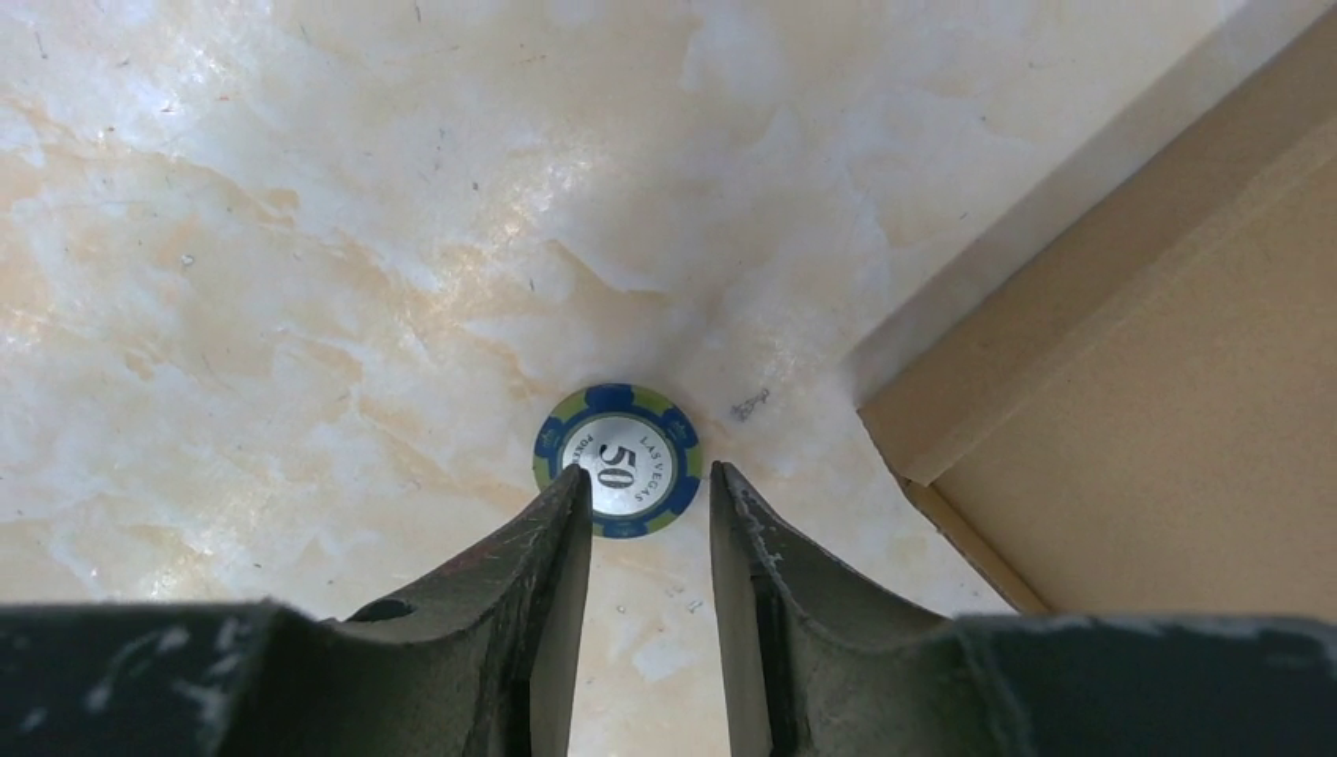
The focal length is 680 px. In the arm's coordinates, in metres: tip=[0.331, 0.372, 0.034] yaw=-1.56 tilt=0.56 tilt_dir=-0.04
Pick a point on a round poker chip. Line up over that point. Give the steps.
Round poker chip: pixel (615, 429)
Going straight down, the gripper lands at: (650, 455)
Gap right in the picture ≈ -0.008 m
Gap up in the picture ≈ 0.006 m
Picture right, in the arm's axes = (cos(yaw), sin(yaw)) = (cos(-1.56), sin(-1.56)) = (0.011, -1.000)
Picture up, in the arm's axes = (-sin(yaw), cos(yaw)) = (1.000, 0.011)
Move = gap right × picture right + gap up × picture up = -0.008 × (0.011, -1.000) + 0.006 × (1.000, 0.011) = (0.006, 0.008) m
Target = tip + move = (0.331, 0.372) + (0.006, 0.008) = (0.337, 0.380) m
Distance to move = √(0.006² + 0.008²) = 0.010 m
Lined up already (within 0.02 m)? 0.010 < 0.02, so yes
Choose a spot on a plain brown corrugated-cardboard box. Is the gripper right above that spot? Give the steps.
Plain brown corrugated-cardboard box: pixel (1102, 432)
Going straight down, the gripper lands at: (650, 455)
Gap right in the picture ≈ 0.108 m
Gap up in the picture ≈ 0.005 m
Picture right, in the arm's axes = (cos(yaw), sin(yaw)) = (cos(-1.56), sin(-1.56)) = (0.011, -1.000)
Picture up, in the arm's axes = (-sin(yaw), cos(yaw)) = (1.000, 0.011)
Move = gap right × picture right + gap up × picture up = 0.108 × (0.011, -1.000) + 0.005 × (1.000, 0.011) = (0.006, -0.108) m
Target = tip + move = (0.331, 0.372) + (0.006, -0.108) = (0.337, 0.264) m
Distance to move = √(0.006² + (-0.108)²) = 0.108 m
Lined up (within 0.02 m)? 0.108 ≥ 0.02, so no
